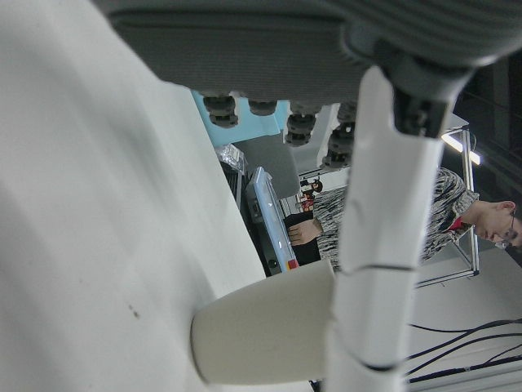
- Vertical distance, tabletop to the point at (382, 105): 13.3 cm.
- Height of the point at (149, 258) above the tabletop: 0.0 cm.
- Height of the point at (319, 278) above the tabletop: 9.7 cm.
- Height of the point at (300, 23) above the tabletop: 11.9 cm.
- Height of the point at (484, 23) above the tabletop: 15.3 cm.
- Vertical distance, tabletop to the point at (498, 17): 15.5 cm.
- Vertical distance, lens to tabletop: 11.2 cm.
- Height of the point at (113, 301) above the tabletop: 0.0 cm.
